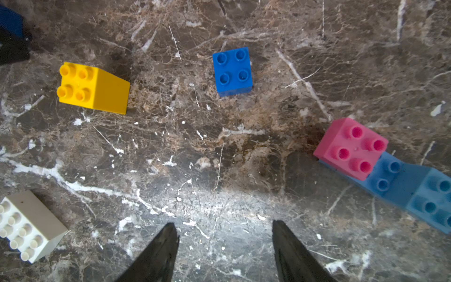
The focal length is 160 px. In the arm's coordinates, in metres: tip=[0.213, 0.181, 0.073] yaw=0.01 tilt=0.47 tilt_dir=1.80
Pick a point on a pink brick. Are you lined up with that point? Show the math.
Pink brick: at (351, 147)
Going straight down, the gripper lands at: (232, 193)
Offset right in the image ≈ 0.086 m
Offset up in the image ≈ 0.046 m
Image right, in the arm's axes = (cos(yaw), sin(yaw)) = (cos(0.01), sin(0.01)) = (1.000, 0.010)
Image up, in the arm's axes = (-sin(yaw), cos(yaw)) = (-0.010, 1.000)
Move = offset right × image right + offset up × image up = 0.086 × (1.000, 0.010) + 0.046 × (-0.010, 1.000) = (0.086, 0.047) m
New position = tip + move = (0.213, 0.181) + (0.086, 0.047) = (0.299, 0.228) m
Length of the move = √(0.086² + 0.047²) = 0.098 m
Lined up (within 0.02 m)? 0.098 ≥ 0.02, so no
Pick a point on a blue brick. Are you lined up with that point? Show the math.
Blue brick: at (231, 62)
Going straight down, the gripper lands at: (232, 193)
Offset right in the image ≈ -0.001 m
Offset up in the image ≈ 0.113 m
Image right, in the arm's axes = (cos(yaw), sin(yaw)) = (cos(0.01), sin(0.01)) = (1.000, 0.010)
Image up, in the arm's axes = (-sin(yaw), cos(yaw)) = (-0.010, 1.000)
Move = offset right × image right + offset up × image up = -0.001 × (1.000, 0.010) + 0.113 × (-0.010, 1.000) = (-0.002, 0.113) m
New position = tip + move = (0.213, 0.181) + (-0.002, 0.113) = (0.211, 0.294) m
Length of the move = √((-0.002)² + 0.113²) = 0.113 m
Lined up (within 0.02 m)? 0.113 ≥ 0.02, so no
